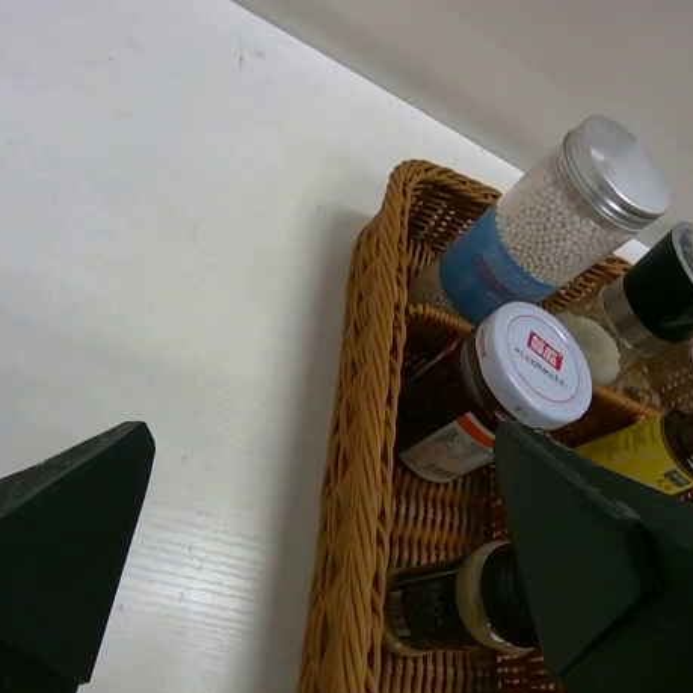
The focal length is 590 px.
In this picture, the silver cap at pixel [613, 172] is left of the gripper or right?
right

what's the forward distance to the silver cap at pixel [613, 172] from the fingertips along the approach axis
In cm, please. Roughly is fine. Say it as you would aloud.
fifteen centimetres

